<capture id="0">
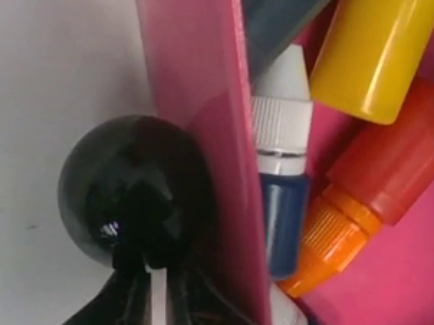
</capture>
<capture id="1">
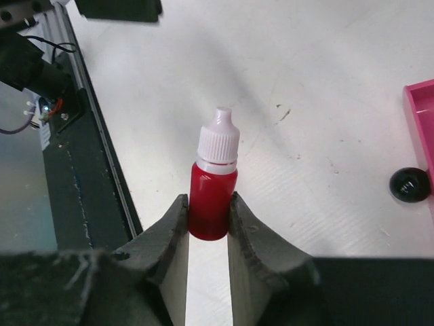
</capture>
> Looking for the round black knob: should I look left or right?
right
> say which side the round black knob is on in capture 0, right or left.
left
